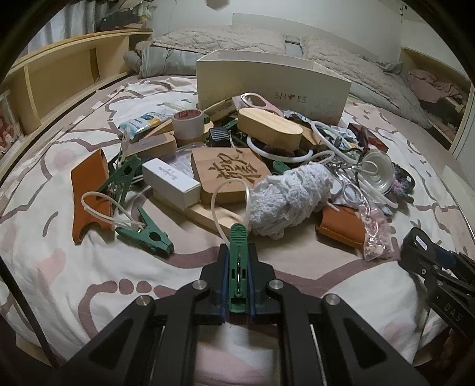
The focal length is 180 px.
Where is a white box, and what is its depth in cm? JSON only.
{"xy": [178, 188], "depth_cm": 13.5}
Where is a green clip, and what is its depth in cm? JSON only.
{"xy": [238, 233], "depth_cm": 11.7}
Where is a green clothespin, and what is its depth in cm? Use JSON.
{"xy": [122, 177], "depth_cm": 13.9}
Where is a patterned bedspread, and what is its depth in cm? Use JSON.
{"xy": [111, 270], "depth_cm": 10.5}
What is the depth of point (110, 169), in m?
0.172
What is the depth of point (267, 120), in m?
0.197
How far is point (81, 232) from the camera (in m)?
0.119
